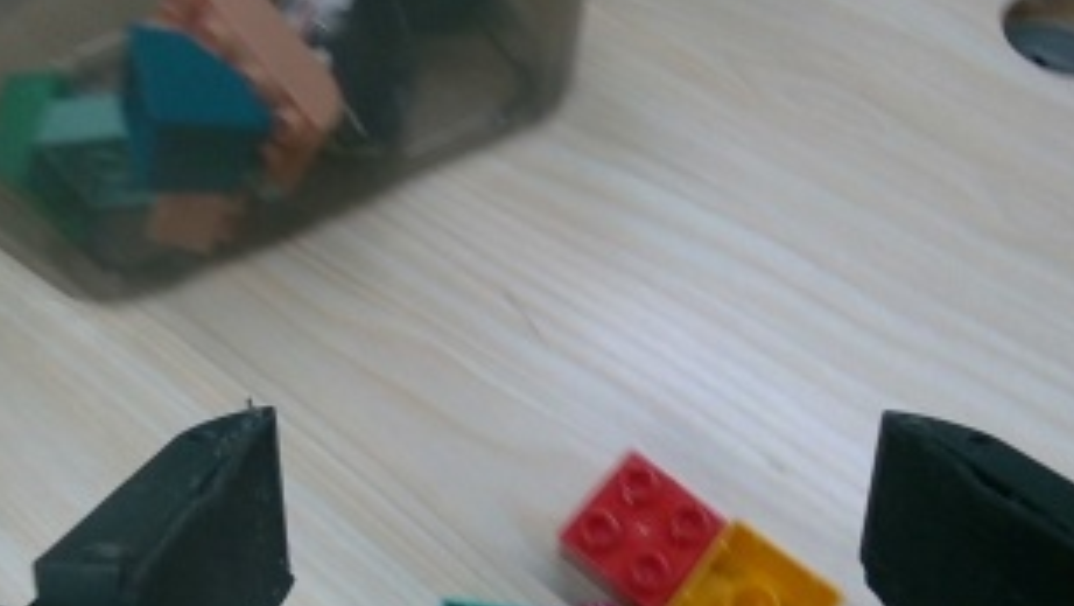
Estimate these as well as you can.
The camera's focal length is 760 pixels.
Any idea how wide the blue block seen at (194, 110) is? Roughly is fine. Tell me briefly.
About 35 millimetres, judging by the image.
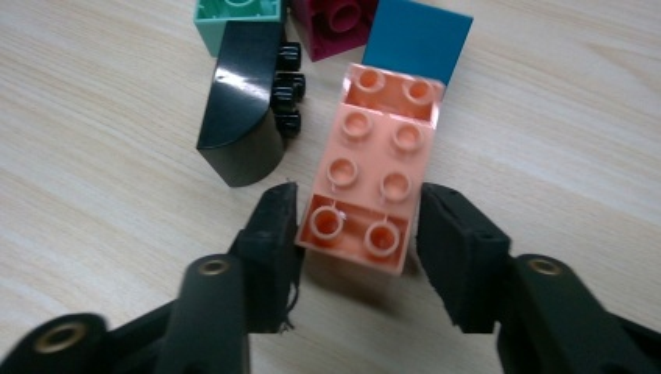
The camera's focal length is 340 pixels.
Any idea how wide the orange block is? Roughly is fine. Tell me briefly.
About 26 millimetres, judging by the image.
